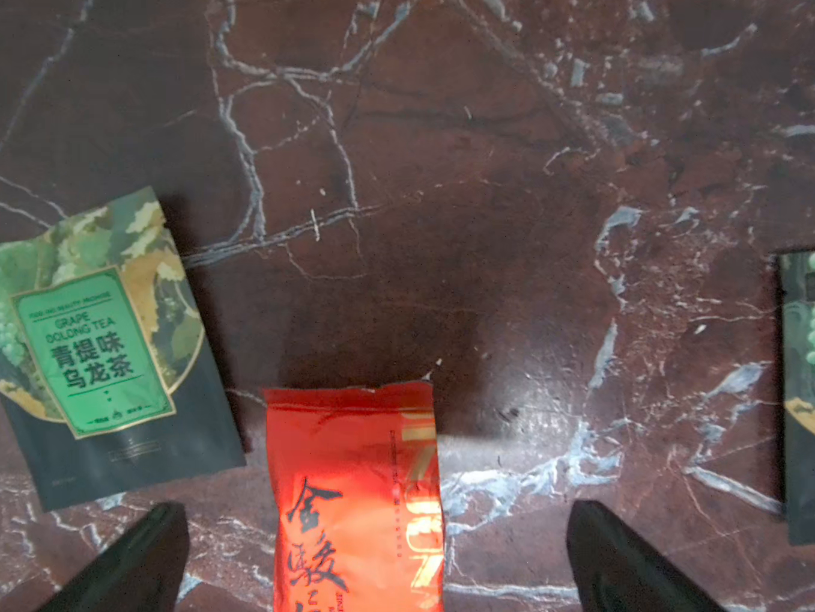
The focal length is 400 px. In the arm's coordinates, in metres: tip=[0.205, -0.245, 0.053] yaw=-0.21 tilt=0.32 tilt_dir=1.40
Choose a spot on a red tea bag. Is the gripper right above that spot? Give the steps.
Red tea bag: at (351, 443)
Spot straight below the gripper: (377, 450)
Offset right in the picture ≈ -0.008 m
Offset up in the picture ≈ 0.002 m
Picture right, in the arm's axes = (cos(yaw), sin(yaw)) = (cos(-0.21), sin(-0.21)) = (0.978, -0.208)
Picture up, in the arm's axes = (-sin(yaw), cos(yaw)) = (0.208, 0.978)
Move = offset right × picture right + offset up × picture up = -0.008 × (0.978, -0.208) + 0.002 × (0.208, 0.978) = (-0.007, 0.004) m
New position = tip + move = (0.205, -0.245) + (-0.007, 0.004) = (0.198, -0.241) m
Length of the move = √((-0.007)² + 0.004²) = 0.008 m
Lined up (within 0.02 m)? 0.008 < 0.02, so yes
